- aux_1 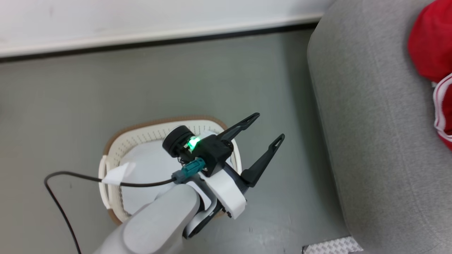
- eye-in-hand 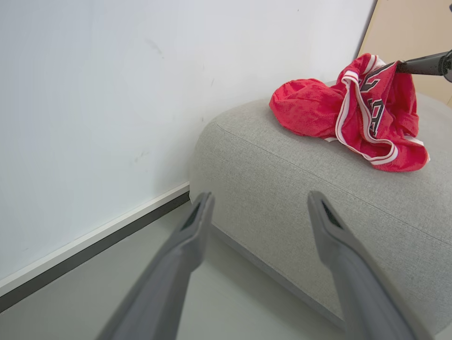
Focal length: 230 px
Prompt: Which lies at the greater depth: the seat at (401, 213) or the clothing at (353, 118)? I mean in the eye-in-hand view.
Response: The clothing.

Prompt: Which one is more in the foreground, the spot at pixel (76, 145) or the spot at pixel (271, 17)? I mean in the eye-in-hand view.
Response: The spot at pixel (76, 145).

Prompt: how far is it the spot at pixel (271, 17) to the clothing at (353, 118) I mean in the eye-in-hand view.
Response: Approximately 476 mm.

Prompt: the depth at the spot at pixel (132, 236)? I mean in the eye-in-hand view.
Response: Approximately 607 mm.

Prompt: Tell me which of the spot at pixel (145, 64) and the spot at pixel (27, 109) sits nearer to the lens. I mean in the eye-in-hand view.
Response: The spot at pixel (27, 109).

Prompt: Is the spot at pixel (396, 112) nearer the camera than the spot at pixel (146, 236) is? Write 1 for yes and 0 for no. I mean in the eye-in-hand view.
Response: 1

